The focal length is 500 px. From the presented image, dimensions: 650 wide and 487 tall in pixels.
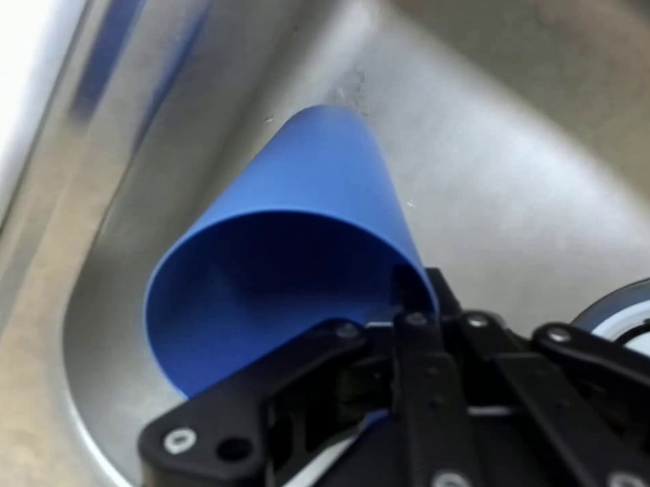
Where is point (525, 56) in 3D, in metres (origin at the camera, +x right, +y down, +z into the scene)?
(0.125, -0.117, 0.308)

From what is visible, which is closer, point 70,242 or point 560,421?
point 560,421

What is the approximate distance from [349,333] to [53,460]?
0.764 feet

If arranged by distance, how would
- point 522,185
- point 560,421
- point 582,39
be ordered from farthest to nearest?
1. point 522,185
2. point 582,39
3. point 560,421

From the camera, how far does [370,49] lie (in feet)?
1.053

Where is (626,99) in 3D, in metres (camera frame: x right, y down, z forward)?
(0.188, -0.090, 0.308)

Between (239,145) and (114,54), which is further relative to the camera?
(239,145)

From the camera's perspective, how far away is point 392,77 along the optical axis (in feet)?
1.073

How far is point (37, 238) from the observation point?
0.205 metres

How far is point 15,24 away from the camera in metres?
0.155

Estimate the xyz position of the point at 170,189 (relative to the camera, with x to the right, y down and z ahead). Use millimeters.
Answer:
(-104, -36, 336)

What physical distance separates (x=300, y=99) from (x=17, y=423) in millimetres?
250

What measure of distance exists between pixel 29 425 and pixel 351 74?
276 millimetres

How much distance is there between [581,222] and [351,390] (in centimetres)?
29.0

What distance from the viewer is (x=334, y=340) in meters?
0.115

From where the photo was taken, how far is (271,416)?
0.095m

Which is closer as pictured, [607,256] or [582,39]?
[582,39]

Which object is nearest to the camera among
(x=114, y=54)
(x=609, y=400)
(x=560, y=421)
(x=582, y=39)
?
(x=560, y=421)

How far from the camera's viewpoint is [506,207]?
0.351 meters

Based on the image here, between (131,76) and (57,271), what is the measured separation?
0.096 meters

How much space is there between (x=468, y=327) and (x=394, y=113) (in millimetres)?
239

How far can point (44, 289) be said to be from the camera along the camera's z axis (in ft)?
0.727

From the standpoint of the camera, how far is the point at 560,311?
381mm
